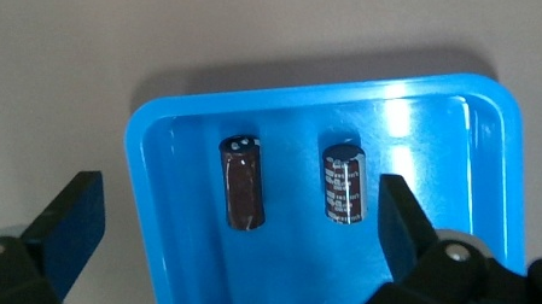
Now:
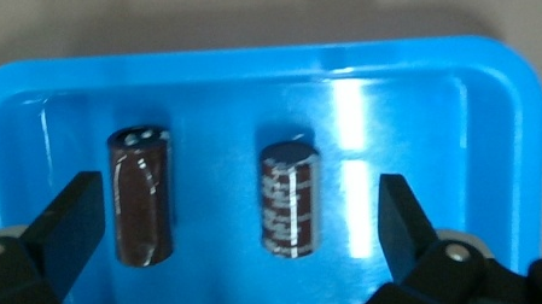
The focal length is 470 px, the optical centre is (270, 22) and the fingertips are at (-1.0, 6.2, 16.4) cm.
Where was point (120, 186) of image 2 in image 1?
[229, 177]
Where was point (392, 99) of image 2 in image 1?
[415, 113]
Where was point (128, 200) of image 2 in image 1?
[235, 187]
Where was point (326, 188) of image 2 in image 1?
[370, 176]
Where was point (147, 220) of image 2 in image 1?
[248, 199]
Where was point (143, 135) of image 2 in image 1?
[242, 142]
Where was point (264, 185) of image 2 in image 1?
[327, 174]
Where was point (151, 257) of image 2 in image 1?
[250, 224]
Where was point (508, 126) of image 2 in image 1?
[497, 136]
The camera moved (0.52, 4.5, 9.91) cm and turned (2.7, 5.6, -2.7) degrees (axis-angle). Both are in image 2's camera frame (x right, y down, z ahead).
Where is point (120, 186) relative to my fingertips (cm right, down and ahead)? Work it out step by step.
In image 1: (229, 177)
Lens distortion: small
Corrected for the turn = (229, 177) rotated by (-2.7, -5.6, 2.7) degrees = (173, 201)
Parallax in x = 173 - 120 = 53 px
Pixels from centre = 173 - 270 = -97 px
Depth = (focal length * move right - pixels from centre * move ahead) / parallax = (470 * 0.52 - (-97) * 9.91) / 53 = (244.4 - (-961.27)) / 53 = 1205.67 / 53 = 22.7 cm
Right of the camera = (x - centre x) * depth / focal length = (120 - 270) * 22.7 / 470 = -7.2 cm
Down from the camera = (y - centre y) * depth / focal length = (186 - 22) * 22.7 / 470 = 7.9 cm
From the fingertips = (right, down, depth) - fingertips = (-7.2, 7.9, 22.7) - (-1.0, 6.2, 16.4) = (-6.2, 1.7, 6.3) cm
Is that point where the fingertips would close? no
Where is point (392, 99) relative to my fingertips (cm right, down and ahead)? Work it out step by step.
In image 1: (415, 113)
Lens distortion: small
Corrected for the turn = (415, 113) rotated by (-2.7, -5.6, 2.7) degrees = (362, 139)
Parallax in y = 139 - 99 = 40 px
Pixels from centre = 139 - 22 = 117 px
Depth = (focal length * move down - pixels from centre * move ahead) / parallax = (470 * 4.5 - 117 * 9.91) / 40 = (2115 - 1159.47) / 40 = 955.53 / 40 = 23.9 cm
Right of the camera = (x - centre x) * depth / focal length = (392 - 270) * 23.9 / 470 = 6.2 cm
Down from the camera = (y - centre y) * depth / focal length = (99 - 22) * 23.9 / 470 = 3.9 cm
From the fingertips = (right, down, depth) - fingertips = (6.2, 3.9, 23.9) - (-1.0, 6.2, 16.4) = (7.2, -2.3, 7.5) cm
Is that point where the fingertips would close? no
